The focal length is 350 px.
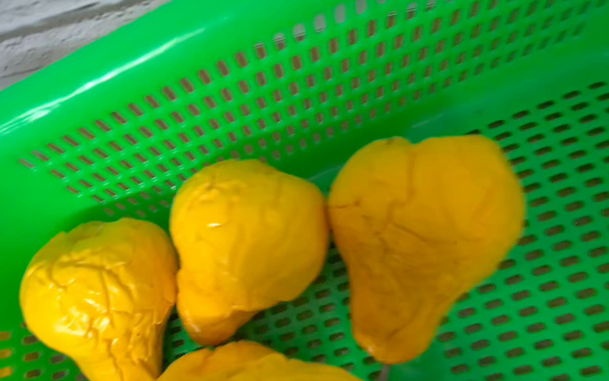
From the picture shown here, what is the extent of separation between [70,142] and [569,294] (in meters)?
0.214

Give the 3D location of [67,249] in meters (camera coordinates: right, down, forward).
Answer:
(-0.100, 0.023, 0.138)

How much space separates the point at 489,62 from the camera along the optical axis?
170 millimetres

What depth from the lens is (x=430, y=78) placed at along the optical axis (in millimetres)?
168

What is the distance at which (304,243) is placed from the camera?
133 millimetres

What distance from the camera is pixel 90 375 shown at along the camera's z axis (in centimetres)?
13.6

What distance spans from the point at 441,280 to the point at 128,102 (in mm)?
128

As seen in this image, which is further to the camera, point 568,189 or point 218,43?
point 568,189

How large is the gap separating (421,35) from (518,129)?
0.234 ft

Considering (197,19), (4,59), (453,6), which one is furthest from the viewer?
(4,59)

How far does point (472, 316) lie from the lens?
16.3 centimetres

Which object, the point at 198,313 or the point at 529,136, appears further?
the point at 529,136

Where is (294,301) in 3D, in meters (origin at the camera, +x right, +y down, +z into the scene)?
(-0.006, 0.052, 0.174)

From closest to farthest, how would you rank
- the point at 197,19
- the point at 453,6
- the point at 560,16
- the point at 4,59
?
the point at 197,19
the point at 453,6
the point at 560,16
the point at 4,59

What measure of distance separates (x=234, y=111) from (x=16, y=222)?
107 mm

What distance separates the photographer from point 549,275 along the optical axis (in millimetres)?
163

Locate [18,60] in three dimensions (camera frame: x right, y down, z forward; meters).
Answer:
(-0.222, -0.094, 0.257)

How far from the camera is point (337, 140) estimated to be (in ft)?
0.600

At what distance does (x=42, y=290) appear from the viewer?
0.416 ft

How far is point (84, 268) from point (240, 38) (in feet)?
0.334

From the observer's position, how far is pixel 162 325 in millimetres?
151

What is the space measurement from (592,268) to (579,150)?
49 mm

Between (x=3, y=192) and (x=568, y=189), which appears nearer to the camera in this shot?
(x=3, y=192)
